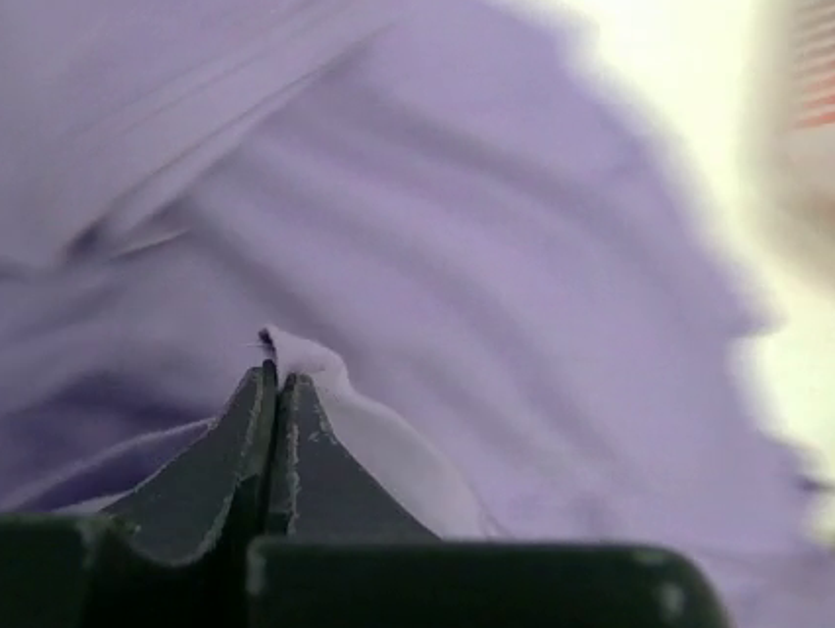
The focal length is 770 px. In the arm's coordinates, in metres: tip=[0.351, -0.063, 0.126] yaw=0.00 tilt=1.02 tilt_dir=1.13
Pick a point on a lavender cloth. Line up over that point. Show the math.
Lavender cloth: at (202, 120)
Where the gripper would land: (108, 352)
Offset right in the picture ≈ 0.028 m
Offset up in the picture ≈ 0.072 m
Picture right, in the arm's axes = (cos(yaw), sin(yaw)) = (cos(0.00), sin(0.00)) = (1.000, 0.000)
Picture up, in the arm's axes = (-sin(yaw), cos(yaw)) = (0.000, 1.000)
Move = offset right · picture right + offset up · picture up = 0.028 · (1.000, 0.000) + 0.072 · (0.000, 1.000) = (0.028, 0.072) m
New position = tip + move = (0.351, -0.063) + (0.028, 0.072) = (0.379, 0.009) m
Distance to move = √(0.028² + 0.072²) = 0.077 m
Already lined up (within 0.02 m)? 0.077 ≥ 0.02, so no
